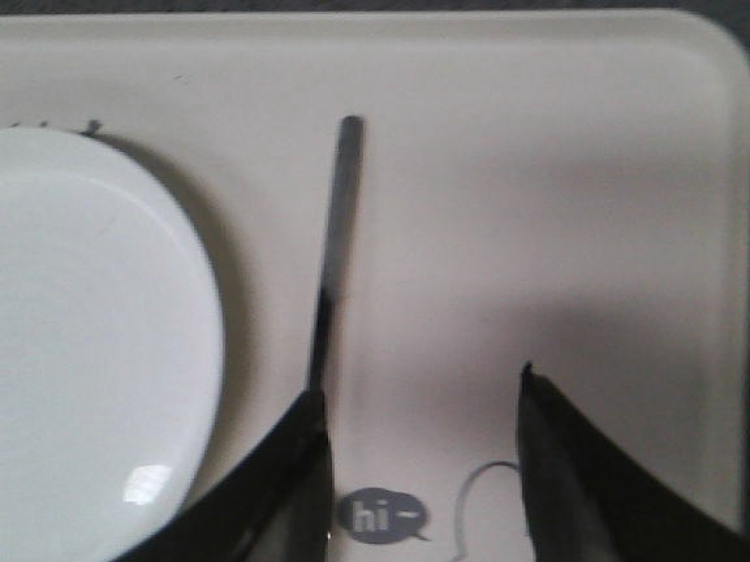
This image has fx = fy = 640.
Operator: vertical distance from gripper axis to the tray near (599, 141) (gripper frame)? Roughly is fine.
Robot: 0.03 m up.
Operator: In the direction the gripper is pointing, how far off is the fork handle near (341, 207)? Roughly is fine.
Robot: Approximately 0.13 m.
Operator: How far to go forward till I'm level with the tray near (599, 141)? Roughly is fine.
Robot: Approximately 0.14 m.
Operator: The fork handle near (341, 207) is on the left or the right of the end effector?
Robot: Left.
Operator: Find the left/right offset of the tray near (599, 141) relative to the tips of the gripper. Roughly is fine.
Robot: 0.06 m right.
